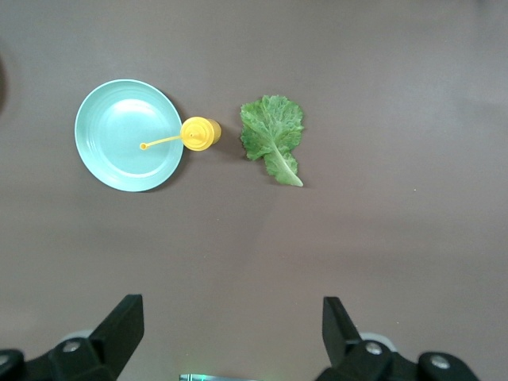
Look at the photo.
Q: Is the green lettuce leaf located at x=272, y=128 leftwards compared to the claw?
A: No
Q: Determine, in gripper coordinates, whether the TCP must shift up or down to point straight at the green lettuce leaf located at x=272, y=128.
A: up
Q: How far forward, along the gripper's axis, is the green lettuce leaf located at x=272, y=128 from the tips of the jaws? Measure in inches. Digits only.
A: 15.7
